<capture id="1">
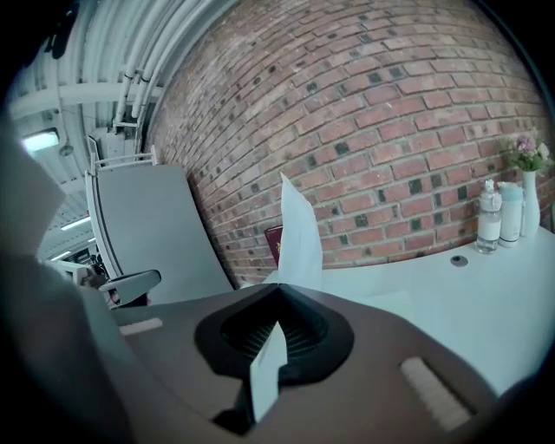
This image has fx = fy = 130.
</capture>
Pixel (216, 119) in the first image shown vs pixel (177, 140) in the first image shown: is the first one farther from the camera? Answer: No
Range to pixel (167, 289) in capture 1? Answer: 46.4 cm
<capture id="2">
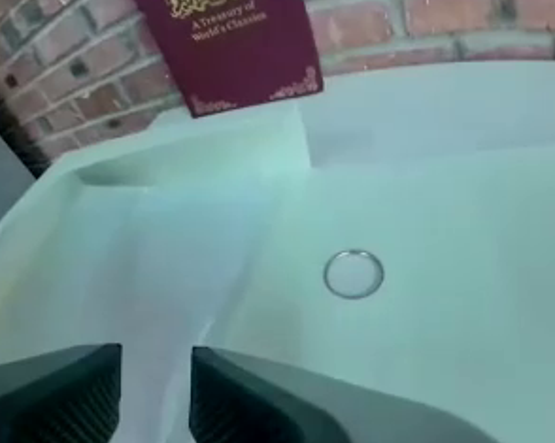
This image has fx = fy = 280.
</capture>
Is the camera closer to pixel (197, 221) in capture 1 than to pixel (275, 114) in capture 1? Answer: No
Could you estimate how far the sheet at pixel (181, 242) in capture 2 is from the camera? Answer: 18.3 cm
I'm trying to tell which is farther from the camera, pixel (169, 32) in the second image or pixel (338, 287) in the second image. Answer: Pixel (169, 32) in the second image
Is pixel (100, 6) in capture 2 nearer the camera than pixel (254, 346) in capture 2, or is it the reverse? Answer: Pixel (254, 346) in capture 2
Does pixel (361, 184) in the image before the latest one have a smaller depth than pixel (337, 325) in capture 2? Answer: No
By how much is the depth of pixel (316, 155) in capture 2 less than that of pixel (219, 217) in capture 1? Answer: 50.8 cm
